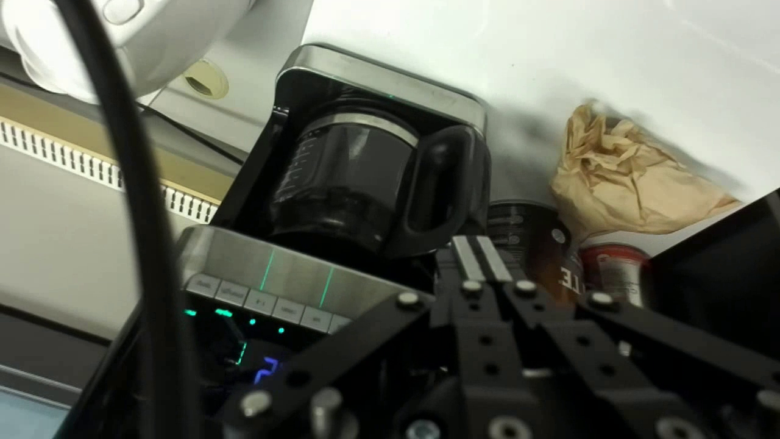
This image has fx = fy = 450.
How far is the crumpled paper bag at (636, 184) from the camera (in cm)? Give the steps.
Physical size ≈ 9.6 cm
Endpoints: (601, 234), (663, 149)
Size in the image = √((663 − 601)² + (234 − 149)²) = 105 px
Depth = focal length × physical size / size in the image = 450 × 9.6 / 105 = 41.1 cm
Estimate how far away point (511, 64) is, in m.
0.406
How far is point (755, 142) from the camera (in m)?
0.406
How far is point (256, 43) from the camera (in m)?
0.624
